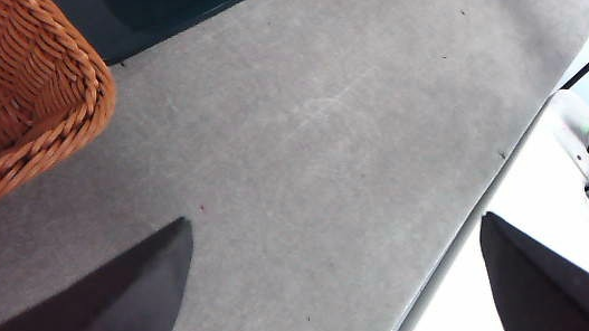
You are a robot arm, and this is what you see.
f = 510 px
**how far left-right is the wicker basket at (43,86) relative to the hand
Answer in a sentence.**
The lateral move that lines the hand up with the wicker basket is 6.4 inches left.

**How much farther forward along the tool axis is the wicker basket than the fingertips? Answer in a sentence.**
Counting only the direction the gripper points, the wicker basket is ahead of the jaw tips by 6.3 inches.

